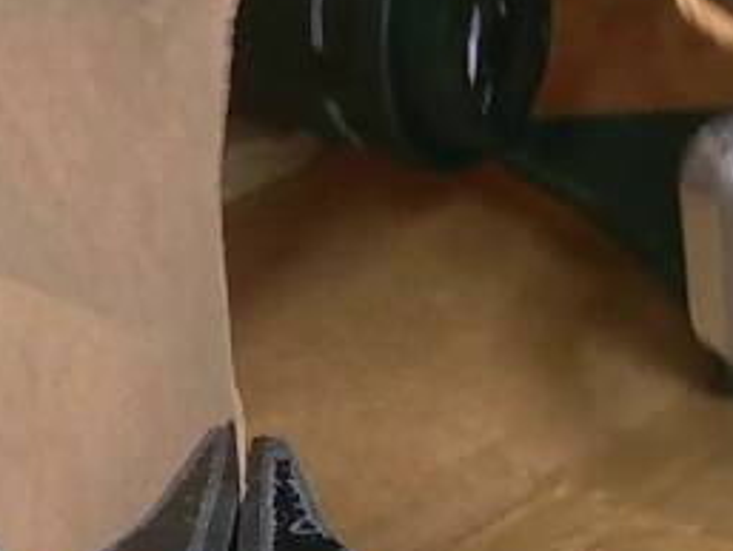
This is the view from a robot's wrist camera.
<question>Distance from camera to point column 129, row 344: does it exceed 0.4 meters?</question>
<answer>no</answer>
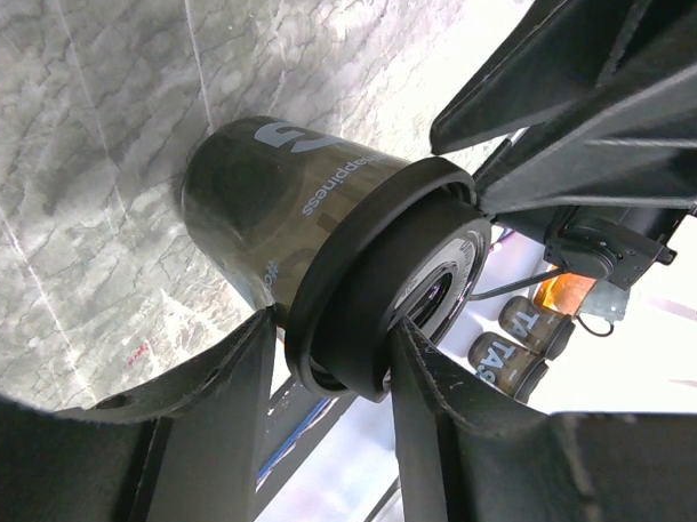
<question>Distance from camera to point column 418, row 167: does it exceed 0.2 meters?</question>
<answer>no</answer>
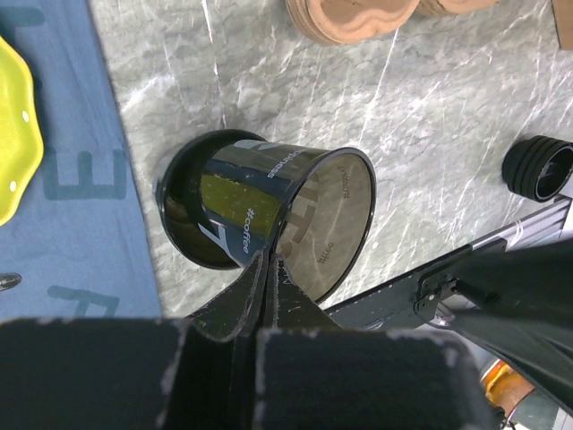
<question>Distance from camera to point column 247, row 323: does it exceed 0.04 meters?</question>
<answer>yes</answer>
